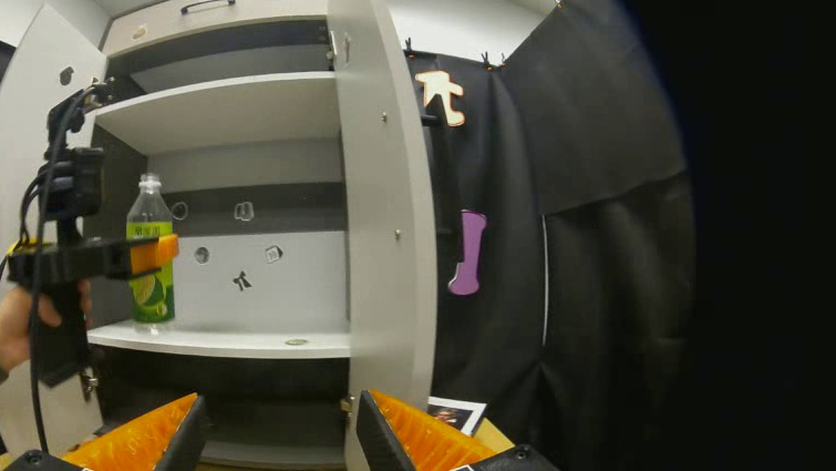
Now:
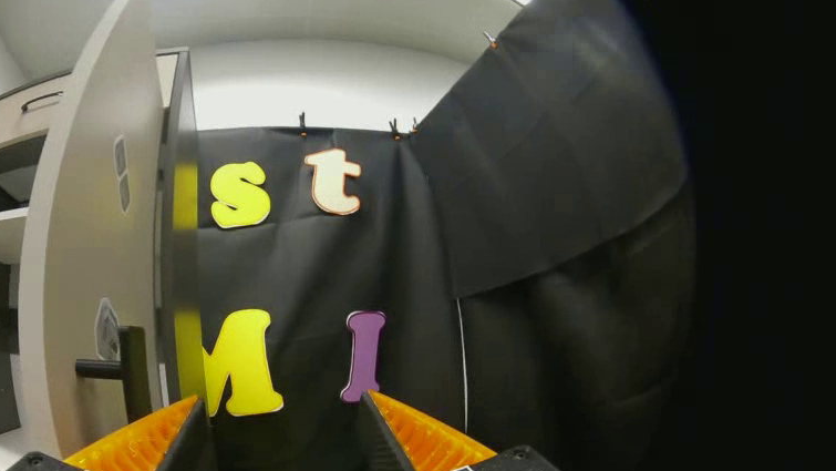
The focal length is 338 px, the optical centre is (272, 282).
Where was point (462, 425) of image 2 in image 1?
[540, 333]
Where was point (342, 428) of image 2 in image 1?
[450, 324]
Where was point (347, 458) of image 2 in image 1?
[455, 350]
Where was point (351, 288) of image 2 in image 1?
[461, 192]
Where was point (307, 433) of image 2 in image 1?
hidden
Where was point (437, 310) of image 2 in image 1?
[527, 221]
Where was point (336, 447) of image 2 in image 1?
[440, 333]
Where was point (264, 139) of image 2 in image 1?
hidden
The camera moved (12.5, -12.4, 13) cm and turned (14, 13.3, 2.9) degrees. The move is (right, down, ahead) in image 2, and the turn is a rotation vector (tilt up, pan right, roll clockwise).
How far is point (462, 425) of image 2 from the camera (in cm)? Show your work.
Match in image 1: (540, 333)
Lens distortion: too large to triangulate
Estimated depth: about 79.0 cm
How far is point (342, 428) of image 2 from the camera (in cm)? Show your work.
Match in image 1: (450, 324)
Lens distortion: too large to triangulate
Estimated depth: about 77.3 cm
